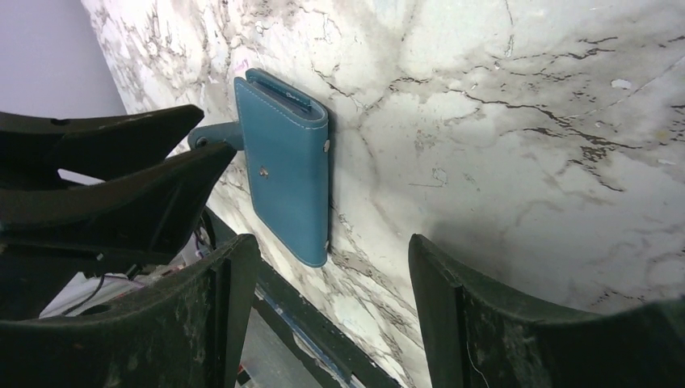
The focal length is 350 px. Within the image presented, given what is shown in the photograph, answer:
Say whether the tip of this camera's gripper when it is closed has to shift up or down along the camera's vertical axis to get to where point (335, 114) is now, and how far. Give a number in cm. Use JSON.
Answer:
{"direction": "up", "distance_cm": 5.8}

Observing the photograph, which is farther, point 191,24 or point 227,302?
point 191,24

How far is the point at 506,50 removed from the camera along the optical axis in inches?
3.84

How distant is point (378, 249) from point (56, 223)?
0.15 meters

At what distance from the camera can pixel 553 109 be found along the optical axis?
0.09m

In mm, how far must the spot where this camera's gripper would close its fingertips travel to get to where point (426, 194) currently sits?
44

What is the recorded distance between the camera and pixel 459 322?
8.3 centimetres

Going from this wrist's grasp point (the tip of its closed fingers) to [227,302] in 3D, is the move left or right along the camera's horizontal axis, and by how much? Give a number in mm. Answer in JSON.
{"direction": "left", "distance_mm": 31}

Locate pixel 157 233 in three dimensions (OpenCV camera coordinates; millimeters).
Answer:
(-111, 22, 208)

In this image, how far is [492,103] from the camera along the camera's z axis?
4.21 inches

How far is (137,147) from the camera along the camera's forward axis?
225mm

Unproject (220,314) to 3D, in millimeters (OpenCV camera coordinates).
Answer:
(-37, 35, 103)

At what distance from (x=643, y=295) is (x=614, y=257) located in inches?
0.48

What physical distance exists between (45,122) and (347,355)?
0.852 feet

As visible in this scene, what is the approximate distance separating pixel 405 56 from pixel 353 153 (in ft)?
0.19

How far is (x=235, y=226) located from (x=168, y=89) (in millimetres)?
164

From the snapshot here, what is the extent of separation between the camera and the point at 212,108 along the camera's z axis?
0.967ft

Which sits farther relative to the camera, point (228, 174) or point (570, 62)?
point (228, 174)

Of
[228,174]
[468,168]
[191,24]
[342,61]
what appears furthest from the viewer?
[228,174]

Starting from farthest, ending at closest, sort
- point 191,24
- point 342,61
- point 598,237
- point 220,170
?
point 191,24, point 220,170, point 342,61, point 598,237

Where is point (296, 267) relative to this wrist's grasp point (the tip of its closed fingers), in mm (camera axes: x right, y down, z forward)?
(-35, 41, 144)

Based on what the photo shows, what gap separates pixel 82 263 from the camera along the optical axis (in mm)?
186

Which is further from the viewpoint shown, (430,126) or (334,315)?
(334,315)

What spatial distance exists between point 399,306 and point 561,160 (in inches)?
4.87

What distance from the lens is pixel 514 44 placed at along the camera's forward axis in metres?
0.10

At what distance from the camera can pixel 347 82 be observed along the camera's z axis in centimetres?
15.3

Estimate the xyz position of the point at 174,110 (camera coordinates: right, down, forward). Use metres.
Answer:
(-0.112, -0.056, 0.229)
